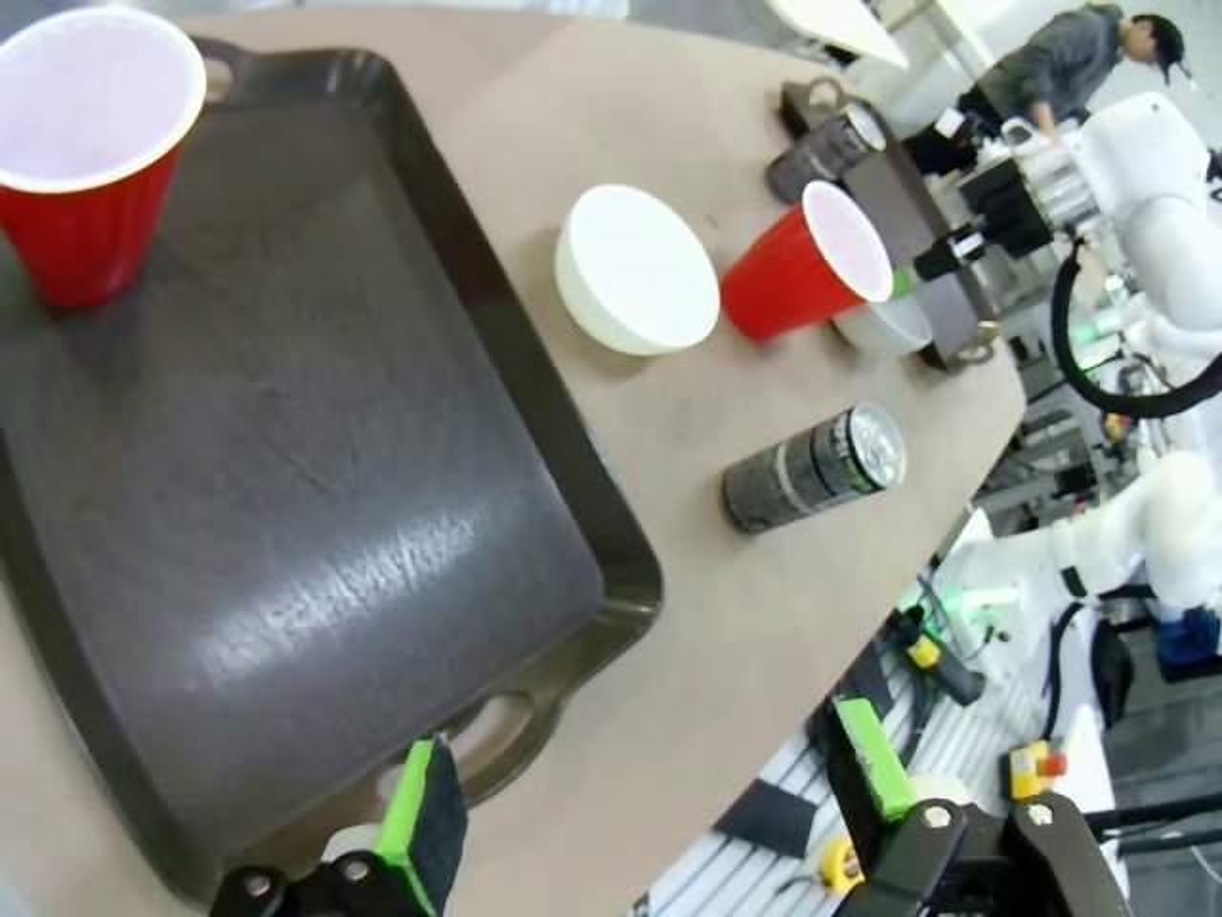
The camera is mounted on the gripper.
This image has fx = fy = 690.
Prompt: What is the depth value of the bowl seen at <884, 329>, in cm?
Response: About 59.1 centimetres.

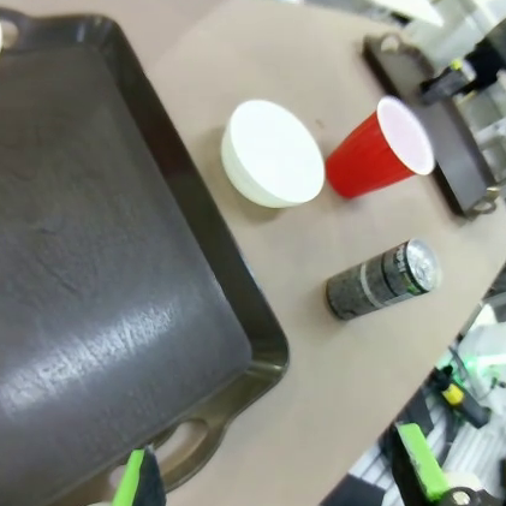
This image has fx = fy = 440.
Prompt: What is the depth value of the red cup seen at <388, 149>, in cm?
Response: About 43.2 centimetres.

